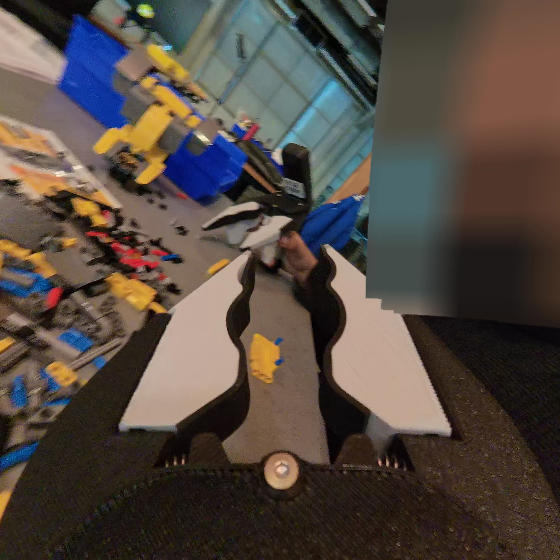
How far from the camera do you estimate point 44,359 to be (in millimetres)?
156

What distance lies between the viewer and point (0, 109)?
31.3 cm

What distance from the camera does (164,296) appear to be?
257mm

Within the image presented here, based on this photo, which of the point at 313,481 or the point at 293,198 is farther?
the point at 293,198

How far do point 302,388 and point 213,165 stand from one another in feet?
1.25

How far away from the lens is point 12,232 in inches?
7.66

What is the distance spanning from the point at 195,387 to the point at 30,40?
788 millimetres

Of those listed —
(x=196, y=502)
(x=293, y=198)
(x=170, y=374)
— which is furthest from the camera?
(x=293, y=198)

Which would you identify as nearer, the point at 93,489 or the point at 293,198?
the point at 93,489

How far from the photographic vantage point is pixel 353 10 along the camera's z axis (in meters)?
3.90

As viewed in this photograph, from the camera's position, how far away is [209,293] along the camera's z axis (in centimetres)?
10.4

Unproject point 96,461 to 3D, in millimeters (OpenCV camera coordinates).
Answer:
(-35, 35, 57)

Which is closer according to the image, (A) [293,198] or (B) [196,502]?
(B) [196,502]

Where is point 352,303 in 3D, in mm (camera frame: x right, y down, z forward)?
(25, 8, 99)

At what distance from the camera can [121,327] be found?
205mm

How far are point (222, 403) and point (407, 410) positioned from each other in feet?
0.14

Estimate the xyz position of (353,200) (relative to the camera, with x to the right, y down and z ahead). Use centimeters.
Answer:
(51.0, -55.1, 202.7)

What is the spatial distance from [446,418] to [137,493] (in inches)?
2.44

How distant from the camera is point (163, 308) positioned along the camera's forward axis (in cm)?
25.2

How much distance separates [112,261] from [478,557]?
27.3cm

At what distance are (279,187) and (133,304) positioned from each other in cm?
161.0

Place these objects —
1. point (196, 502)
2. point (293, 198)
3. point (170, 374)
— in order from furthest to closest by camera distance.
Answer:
point (293, 198) > point (170, 374) > point (196, 502)

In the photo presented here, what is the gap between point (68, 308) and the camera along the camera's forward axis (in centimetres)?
18.5
